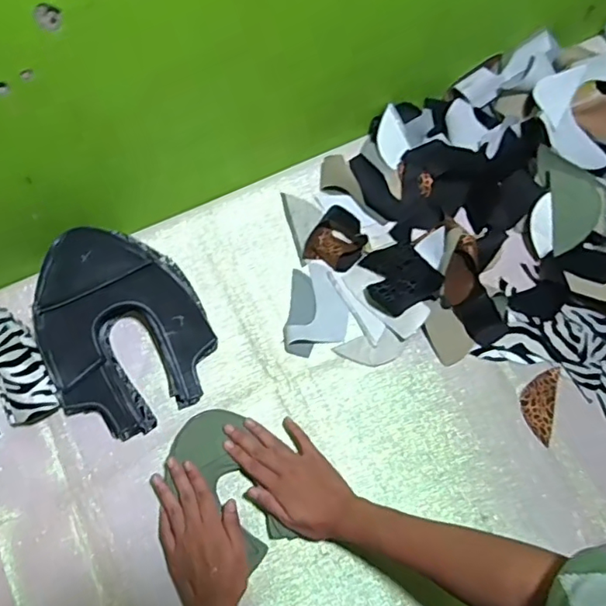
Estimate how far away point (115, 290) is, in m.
0.60
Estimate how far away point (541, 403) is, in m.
0.67
